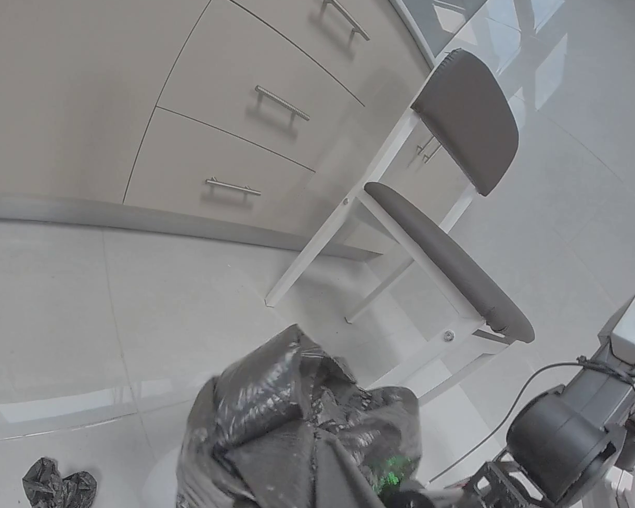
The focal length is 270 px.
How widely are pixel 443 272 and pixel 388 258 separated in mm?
1101

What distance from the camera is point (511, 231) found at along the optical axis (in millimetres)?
1076

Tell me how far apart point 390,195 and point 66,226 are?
0.713m

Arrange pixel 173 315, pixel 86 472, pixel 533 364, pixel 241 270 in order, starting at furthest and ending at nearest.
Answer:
pixel 533 364, pixel 241 270, pixel 173 315, pixel 86 472

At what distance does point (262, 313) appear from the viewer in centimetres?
69.4

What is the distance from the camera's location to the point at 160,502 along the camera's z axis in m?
0.237

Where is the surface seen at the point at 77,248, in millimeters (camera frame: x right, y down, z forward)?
(-518, -30, 460)

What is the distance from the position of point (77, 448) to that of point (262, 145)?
671 millimetres

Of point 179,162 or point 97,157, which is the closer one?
point 97,157

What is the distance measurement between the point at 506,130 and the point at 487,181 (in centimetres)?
14.4

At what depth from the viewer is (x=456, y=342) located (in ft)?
1.089

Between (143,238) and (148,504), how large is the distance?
1.924 ft

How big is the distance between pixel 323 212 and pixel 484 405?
3.805 ft

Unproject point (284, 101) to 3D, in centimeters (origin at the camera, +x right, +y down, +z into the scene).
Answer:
(-6.6, -32.1, 53.1)

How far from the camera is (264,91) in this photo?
1.620 ft

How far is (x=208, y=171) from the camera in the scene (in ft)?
1.891

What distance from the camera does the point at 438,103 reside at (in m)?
0.478

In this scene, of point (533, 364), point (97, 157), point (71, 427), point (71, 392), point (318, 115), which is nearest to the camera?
point (71, 427)

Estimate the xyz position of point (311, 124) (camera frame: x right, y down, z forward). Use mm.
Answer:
(-12, -319, 635)

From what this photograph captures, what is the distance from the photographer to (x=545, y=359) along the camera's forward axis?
2.990 feet

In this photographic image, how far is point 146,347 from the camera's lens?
1.369ft

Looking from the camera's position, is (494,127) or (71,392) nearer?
(71,392)
